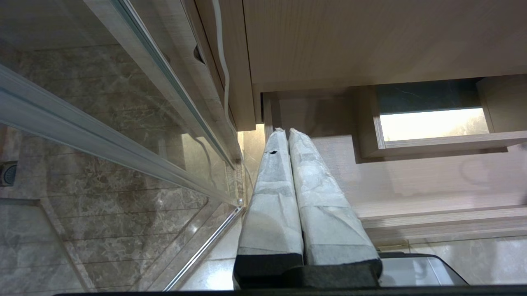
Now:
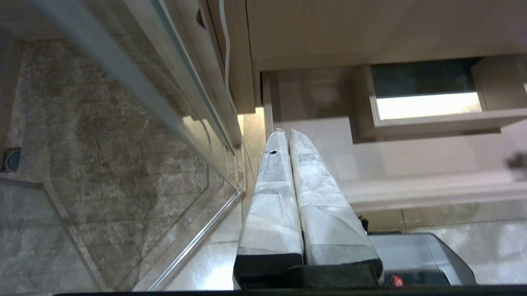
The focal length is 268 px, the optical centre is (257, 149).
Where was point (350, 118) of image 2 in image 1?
[353, 137]
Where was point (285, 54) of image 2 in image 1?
[287, 77]
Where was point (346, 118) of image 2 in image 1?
[349, 137]
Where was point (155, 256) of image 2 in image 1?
[154, 273]
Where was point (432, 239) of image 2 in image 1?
[438, 263]
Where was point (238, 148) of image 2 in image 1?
[238, 163]
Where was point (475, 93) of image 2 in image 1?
[481, 111]
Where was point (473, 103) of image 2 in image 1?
[479, 121]
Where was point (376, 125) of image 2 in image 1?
[380, 145]
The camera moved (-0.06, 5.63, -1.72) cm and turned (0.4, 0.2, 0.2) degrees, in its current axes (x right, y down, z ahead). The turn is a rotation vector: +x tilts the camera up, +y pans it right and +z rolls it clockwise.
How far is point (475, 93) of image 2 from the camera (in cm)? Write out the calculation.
Match in image 1: (481, 111)
Lens distortion: too large to triangulate
Estimated depth ~ 77.5 cm
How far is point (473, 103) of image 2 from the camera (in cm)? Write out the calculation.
Match in image 1: (479, 121)
Lens distortion: too large to triangulate
Estimated depth ~ 77.2 cm
